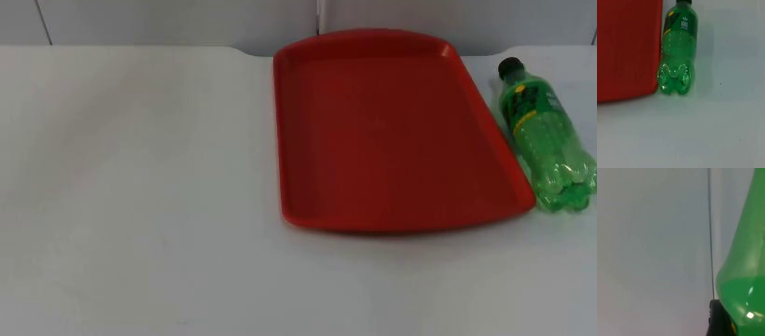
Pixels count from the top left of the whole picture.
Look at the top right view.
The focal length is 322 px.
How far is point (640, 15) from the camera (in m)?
0.659
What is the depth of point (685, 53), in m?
0.504
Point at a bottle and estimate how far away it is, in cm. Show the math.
Position in the image: (678, 43)
Opposite edges: (661, 41), (696, 44)
Span in pixels = √((696 - 661)² + (44 - 41)²) = 35 px
Physical span ≈ 5.8 cm
Distance from the camera = focal length · physical span / span in pixels = 322 · 5.8 / 35 = 53.4 cm
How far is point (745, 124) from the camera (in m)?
0.472
